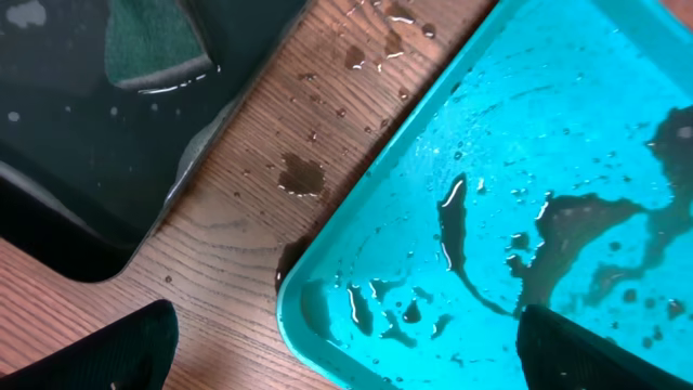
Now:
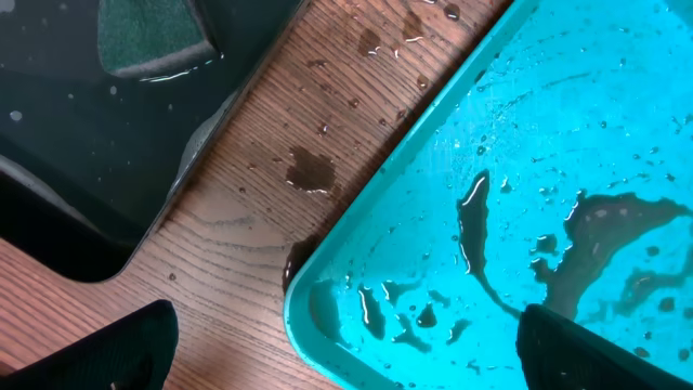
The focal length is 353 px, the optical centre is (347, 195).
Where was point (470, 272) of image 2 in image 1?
[451, 269]
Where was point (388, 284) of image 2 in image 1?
[375, 282]
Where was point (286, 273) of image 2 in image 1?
[278, 273]
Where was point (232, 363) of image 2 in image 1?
[226, 363]
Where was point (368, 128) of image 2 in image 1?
[355, 135]
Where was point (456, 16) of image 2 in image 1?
[433, 35]
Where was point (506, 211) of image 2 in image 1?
[482, 212]
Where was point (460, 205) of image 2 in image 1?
[440, 206]
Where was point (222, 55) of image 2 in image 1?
[219, 68]
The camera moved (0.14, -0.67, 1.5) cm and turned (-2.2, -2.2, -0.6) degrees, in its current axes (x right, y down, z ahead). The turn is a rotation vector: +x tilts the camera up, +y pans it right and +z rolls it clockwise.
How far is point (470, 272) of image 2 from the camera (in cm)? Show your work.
Same point in image 1: (451, 269)
Lens distortion: small
With the camera's turn undone = (451, 269) rotated by (2.2, 2.2, 0.6) degrees = (464, 257)
Disparity in y = 257 - 272 = -15 px
Pixels from centre = 257 - 195 = 62 px
Depth = (focal length · move down - pixels from centre · move ahead) / disparity = (353 · (-0.67) - 62 · 1.5) / (-15) = (-236.51 - 93) / (-15) = -329.51 / (-15) = 22.0 cm
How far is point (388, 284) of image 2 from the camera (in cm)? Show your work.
Same point in image 1: (375, 282)
Lens distortion: small
With the camera's turn undone = (375, 282) rotated by (2.2, 2.2, 0.6) degrees = (388, 268)
Disparity in y = 268 - 284 = -16 px
Pixels from centre = 268 - 195 = 73 px
Depth = (focal length · move down - pixels from centre · move ahead) / disparity = (353 · (-0.67) - 73 · 1.5) / (-16) = (-236.51 - 109.5) / (-16) = -346.01 / (-16) = 21.6 cm
